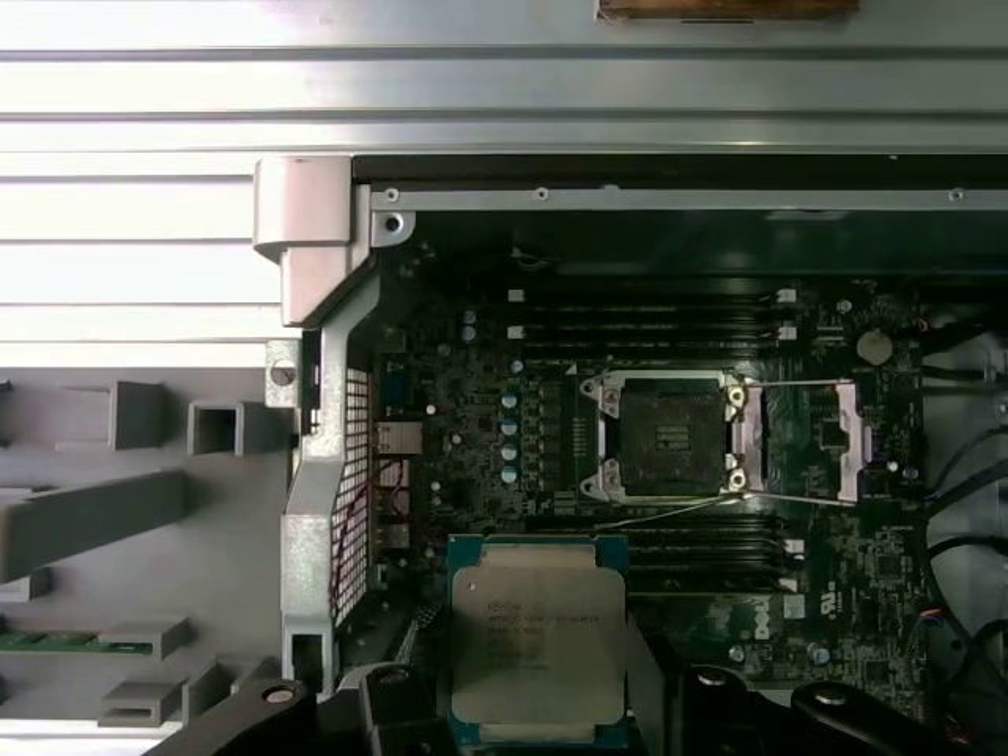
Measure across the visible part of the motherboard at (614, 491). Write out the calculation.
Actual size: about 29.8 cm
Edge pixels: (382, 486), (919, 499)
Apparent size = sqrt((919 - 382)^2 + (499 - 486)^2) = 537 px
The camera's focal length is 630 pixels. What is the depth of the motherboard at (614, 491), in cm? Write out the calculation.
Depth = focal length * actual size / apparent size = 630 * 29.8 / 537 = 35.0 cm
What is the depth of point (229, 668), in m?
0.36
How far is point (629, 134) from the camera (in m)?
0.38
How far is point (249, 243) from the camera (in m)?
0.38
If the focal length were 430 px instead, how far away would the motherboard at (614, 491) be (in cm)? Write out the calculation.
Depth = focal length * actual size / apparent size = 430 * 29.8 / 537 = 23.9 cm
